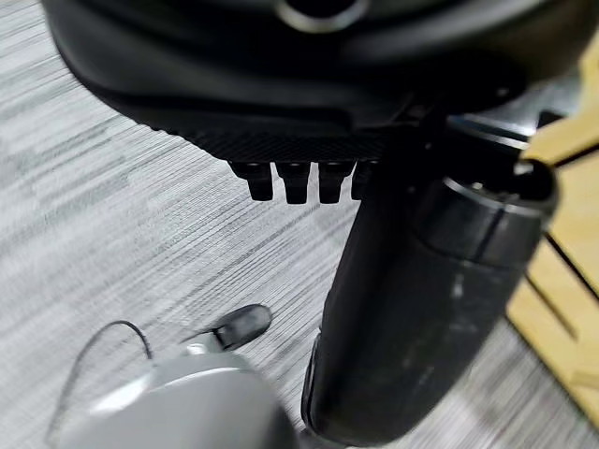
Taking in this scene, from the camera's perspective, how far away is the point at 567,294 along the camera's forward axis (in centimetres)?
46.3

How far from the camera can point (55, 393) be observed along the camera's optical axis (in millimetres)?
502

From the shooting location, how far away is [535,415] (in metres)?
0.657

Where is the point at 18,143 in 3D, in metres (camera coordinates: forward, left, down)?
(0.593, 0.627, -0.192)

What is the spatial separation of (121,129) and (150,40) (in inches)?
29.57

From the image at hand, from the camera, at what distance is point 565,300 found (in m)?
0.473

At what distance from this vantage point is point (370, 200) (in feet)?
0.200

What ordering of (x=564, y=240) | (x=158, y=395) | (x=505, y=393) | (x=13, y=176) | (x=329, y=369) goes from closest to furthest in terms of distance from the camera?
1. (x=329, y=369)
2. (x=158, y=395)
3. (x=564, y=240)
4. (x=13, y=176)
5. (x=505, y=393)

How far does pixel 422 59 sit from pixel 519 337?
860 mm

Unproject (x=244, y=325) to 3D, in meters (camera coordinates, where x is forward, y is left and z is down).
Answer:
(0.559, 0.137, 0.178)

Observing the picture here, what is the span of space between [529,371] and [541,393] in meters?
0.055

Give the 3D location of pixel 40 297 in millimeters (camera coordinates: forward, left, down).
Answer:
(534, 518, 120)

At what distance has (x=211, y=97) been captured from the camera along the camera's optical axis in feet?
0.172

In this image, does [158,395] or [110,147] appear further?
[110,147]

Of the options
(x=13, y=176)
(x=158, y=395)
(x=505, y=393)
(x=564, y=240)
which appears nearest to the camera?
(x=158, y=395)

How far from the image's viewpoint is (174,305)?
57.2 centimetres

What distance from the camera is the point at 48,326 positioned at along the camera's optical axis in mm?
525

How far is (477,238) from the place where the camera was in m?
0.049

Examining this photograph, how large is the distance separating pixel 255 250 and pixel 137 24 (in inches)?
23.63

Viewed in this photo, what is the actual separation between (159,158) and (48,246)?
10.85 inches

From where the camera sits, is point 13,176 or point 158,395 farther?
point 13,176

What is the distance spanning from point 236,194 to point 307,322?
1.078 feet

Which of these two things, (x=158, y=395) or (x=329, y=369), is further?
(x=158, y=395)
